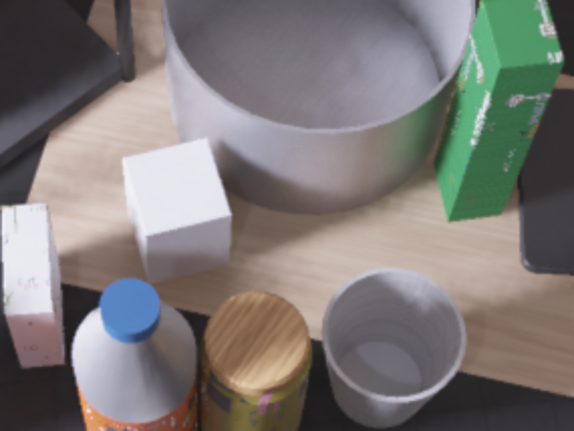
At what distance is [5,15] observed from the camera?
103.6 centimetres

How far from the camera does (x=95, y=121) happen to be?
1.021m

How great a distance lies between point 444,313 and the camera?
35.07 inches

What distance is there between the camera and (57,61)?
1.021m

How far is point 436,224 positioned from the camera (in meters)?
0.999

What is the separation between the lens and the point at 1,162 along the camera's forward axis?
0.995m

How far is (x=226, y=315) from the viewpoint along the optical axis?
809 mm

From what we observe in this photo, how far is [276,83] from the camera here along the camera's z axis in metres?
1.038

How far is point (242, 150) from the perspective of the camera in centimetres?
93.7
